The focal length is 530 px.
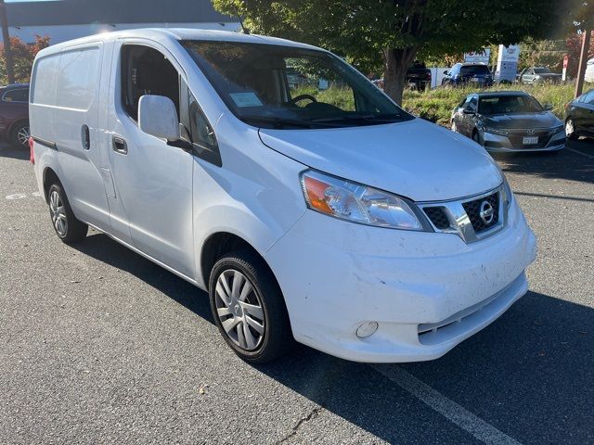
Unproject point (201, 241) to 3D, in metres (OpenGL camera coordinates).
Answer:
(-0.59, -0.12, -3.25)

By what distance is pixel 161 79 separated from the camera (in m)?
3.68

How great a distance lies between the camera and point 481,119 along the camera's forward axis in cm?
1089

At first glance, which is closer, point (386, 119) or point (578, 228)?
point (386, 119)

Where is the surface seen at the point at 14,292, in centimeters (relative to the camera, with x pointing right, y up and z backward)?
(-232, -57, -434)

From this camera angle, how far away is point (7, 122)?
1309 cm

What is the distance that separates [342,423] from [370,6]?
8.29m

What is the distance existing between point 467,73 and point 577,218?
80.8 ft

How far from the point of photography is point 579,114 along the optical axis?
12594 millimetres

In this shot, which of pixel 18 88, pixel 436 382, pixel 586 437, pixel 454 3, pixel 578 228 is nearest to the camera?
pixel 586 437

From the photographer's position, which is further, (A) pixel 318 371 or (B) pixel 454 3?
(B) pixel 454 3

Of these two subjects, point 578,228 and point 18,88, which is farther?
point 18,88

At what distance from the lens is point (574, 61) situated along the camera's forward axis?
36219 millimetres

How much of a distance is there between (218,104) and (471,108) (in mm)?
9696

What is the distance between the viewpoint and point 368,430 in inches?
104

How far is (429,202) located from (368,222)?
0.35 metres

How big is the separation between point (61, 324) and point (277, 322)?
179 centimetres

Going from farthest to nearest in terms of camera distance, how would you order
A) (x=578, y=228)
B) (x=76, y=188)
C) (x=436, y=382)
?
1. (x=578, y=228)
2. (x=76, y=188)
3. (x=436, y=382)

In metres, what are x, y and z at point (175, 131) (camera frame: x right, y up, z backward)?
(-0.73, 0.55, -3.21)

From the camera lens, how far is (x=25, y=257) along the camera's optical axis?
204 inches

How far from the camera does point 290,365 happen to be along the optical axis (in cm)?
323

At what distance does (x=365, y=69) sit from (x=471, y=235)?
10.1 meters

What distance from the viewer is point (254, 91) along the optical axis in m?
3.46
